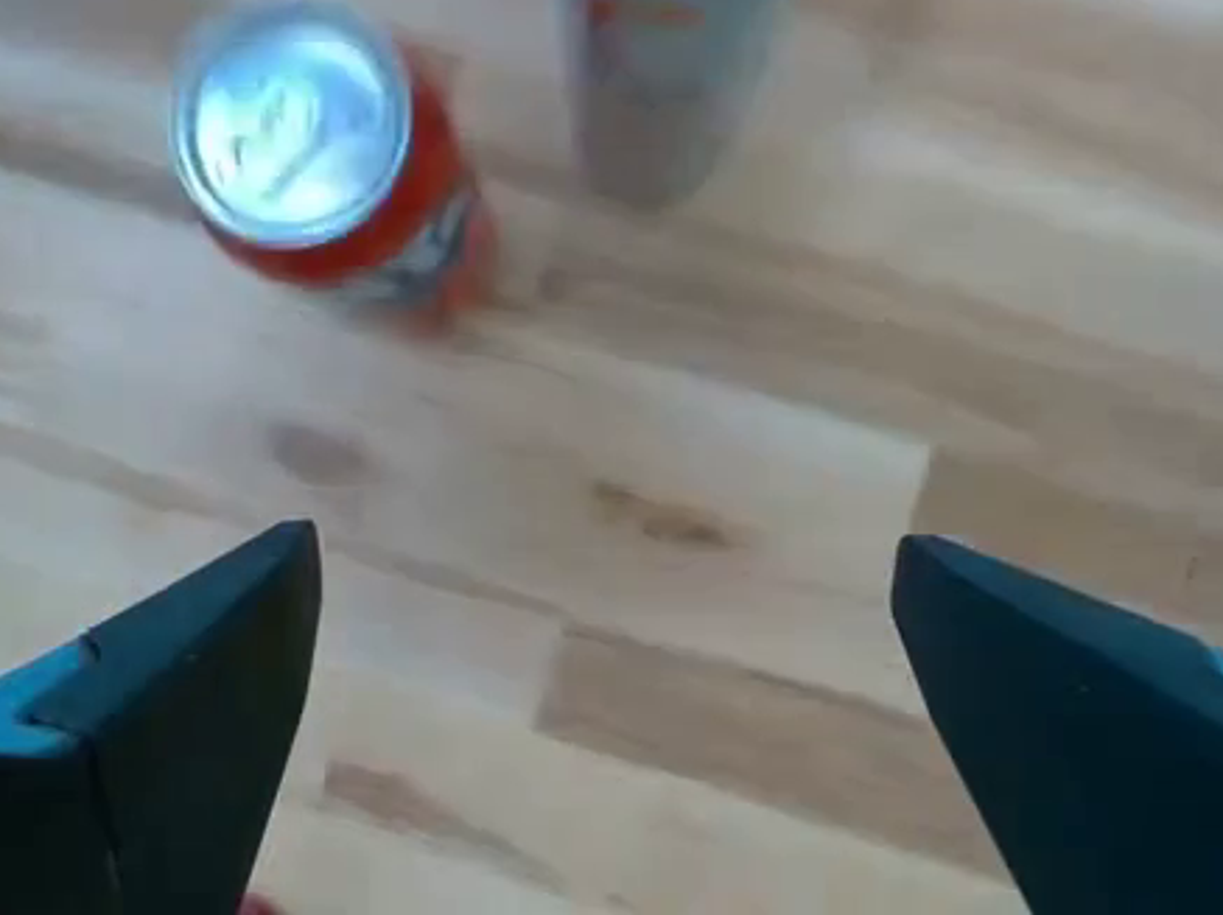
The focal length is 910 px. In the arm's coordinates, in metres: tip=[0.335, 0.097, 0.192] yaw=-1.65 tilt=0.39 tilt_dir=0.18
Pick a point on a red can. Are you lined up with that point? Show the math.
Red can: pixel (317, 144)
Going straight down, the gripper lands at: (638, 475)
Gap right in the image ≈ -0.069 m
Gap up in the image ≈ 0.079 m
Image right, in the arm's axes = (cos(yaw), sin(yaw)) = (cos(-1.65), sin(-1.65)) = (-0.079, -0.997)
Image up, in the arm's axes = (-sin(yaw), cos(yaw)) = (0.997, -0.079)
Move = gap right · image right + gap up · image up = -0.069 · (-0.079, -0.997) + 0.079 · (0.997, -0.079) = (0.084, 0.063) m
Goal = tip + move = (0.335, 0.097) + (0.084, 0.063) = (0.419, 0.160) m
Distance to move = √(0.084² + 0.063²) = 0.105 m
Lined up (within 0.02 m)? 0.105 ≥ 0.02, so no
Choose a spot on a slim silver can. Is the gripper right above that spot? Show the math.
Slim silver can: pixel (681, 34)
Going straight down, the gripper lands at: (638, 475)
Gap right in the image ≈ 0.009 m
Gap up in the image ≈ 0.098 m
Image right, in the arm's axes = (cos(yaw), sin(yaw)) = (cos(-1.65), sin(-1.65)) = (-0.079, -0.997)
Image up, in the arm's axes = (-sin(yaw), cos(yaw)) = (0.997, -0.079)
Move = gap right · image right + gap up · image up = 0.009 · (-0.079, -0.997) + 0.098 · (0.997, -0.079) = (0.097, -0.017) m
Goal = tip + move = (0.335, 0.097) + (0.097, -0.017) = (0.432, 0.080) m
Distance to move = √(0.097² + (-0.017)²) = 0.098 m
Lined up (within 0.02 m)? 0.098 ≥ 0.02, so no
